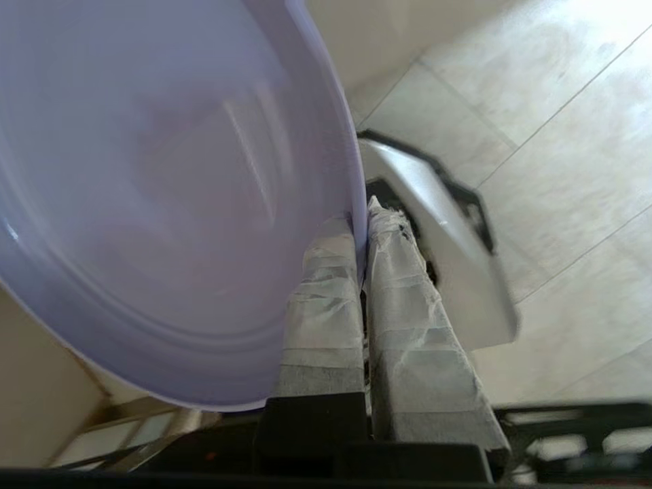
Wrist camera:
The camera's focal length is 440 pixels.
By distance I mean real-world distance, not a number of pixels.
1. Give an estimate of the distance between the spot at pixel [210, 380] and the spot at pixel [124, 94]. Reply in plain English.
The 3D distance between the spot at pixel [210, 380] and the spot at pixel [124, 94] comes to 13.2 cm.
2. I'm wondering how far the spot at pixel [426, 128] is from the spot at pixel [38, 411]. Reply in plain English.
A straight line from the spot at pixel [38, 411] to the spot at pixel [426, 128] would be 178.8 cm long.
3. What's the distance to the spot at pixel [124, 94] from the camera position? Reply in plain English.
Along the camera's viewing axis, the spot at pixel [124, 94] is 18.8 cm out.
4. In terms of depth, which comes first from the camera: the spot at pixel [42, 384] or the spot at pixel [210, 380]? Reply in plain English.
From the camera's viewpoint, the closer of the spot at pixel [42, 384] and the spot at pixel [210, 380] is the spot at pixel [210, 380].
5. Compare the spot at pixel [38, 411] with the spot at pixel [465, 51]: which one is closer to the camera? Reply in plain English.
Measured from the camera, the closer of the spot at pixel [38, 411] and the spot at pixel [465, 51] is the spot at pixel [465, 51].
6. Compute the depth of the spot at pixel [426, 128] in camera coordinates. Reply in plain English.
The distance from the camera to the spot at pixel [426, 128] is 112.4 cm.
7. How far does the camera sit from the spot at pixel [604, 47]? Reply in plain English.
From the lens, the spot at pixel [604, 47] is about 95.3 cm away.
